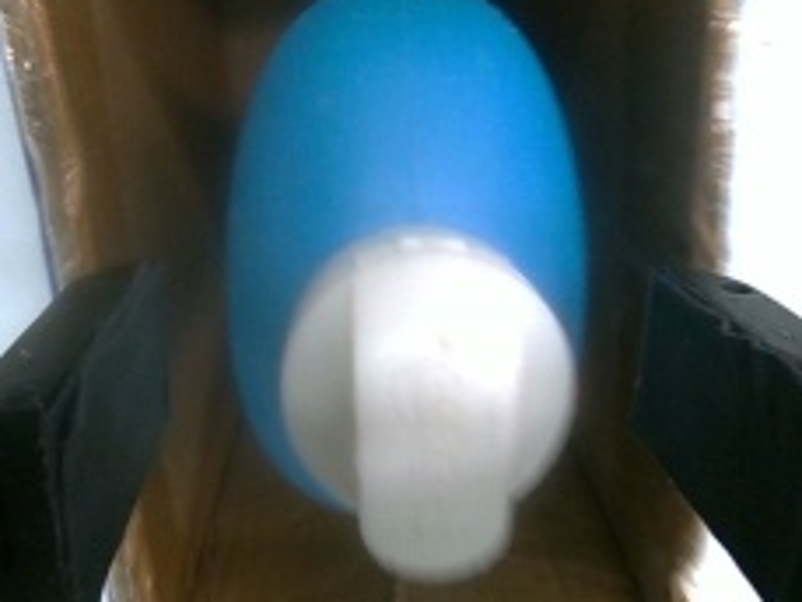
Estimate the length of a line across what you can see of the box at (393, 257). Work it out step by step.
Physical span ≈ 9.1 cm
Edge pixels: (57, 257), (719, 257)
Span in pixels = 719 - 57 = 662 px
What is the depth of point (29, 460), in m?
0.066
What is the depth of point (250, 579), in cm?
15.4
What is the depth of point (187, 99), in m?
0.191
